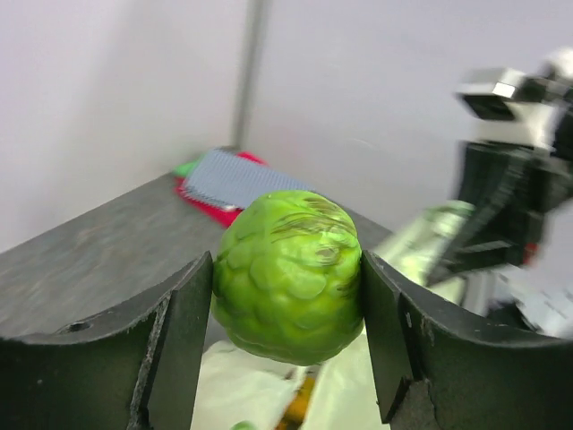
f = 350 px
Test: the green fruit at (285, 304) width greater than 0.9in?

Yep.

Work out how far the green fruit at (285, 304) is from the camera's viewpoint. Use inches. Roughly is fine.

5in.

